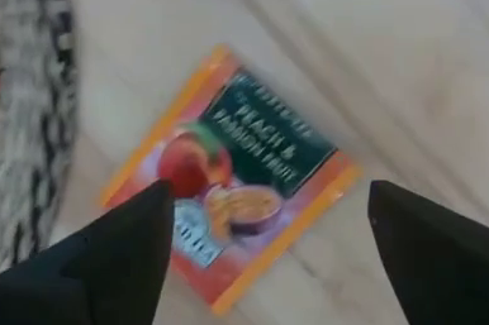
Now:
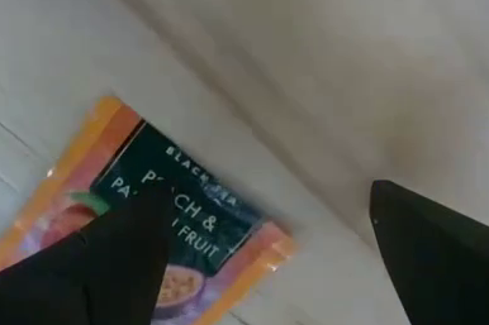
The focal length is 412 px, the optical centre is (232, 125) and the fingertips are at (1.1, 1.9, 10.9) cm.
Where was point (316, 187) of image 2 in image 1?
[367, 132]
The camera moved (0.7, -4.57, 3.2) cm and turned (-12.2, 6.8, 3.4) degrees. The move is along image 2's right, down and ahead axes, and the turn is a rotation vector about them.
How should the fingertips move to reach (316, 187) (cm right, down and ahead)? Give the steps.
In image 1: (367, 132)
Lens distortion: small
Corrected for the turn = (367, 132) rotated by (12.2, -6.8, -3.4) degrees = (314, 38)
Parallax in y = 38 - 187 = -149 px
Pixels from centre = 38 - 125 = -87 px
Depth = (focal length · move down - pixels from centre · move ahead) / parallax = (412 · (-4.57) - (-87) · 3.2) / (-149) = (-1882.84 - (-278.4)) / (-149) = -1604.44 / (-149) = 10.8 cm
Right of the camera = (x - centre x) · depth / focal length = (316 - 232) · 10.8 / 412 = 2.2 cm
Down from the camera = (y - centre y) · depth / focal length = (187 - 125) · 10.8 / 412 = 1.6 cm
Offset = (right, down, depth) - fingertips = (2.2, 1.6, 10.8) - (1.1, 1.9, 10.9) = (1.1, -0.3, -0.1) cm
Between the fingers? yes
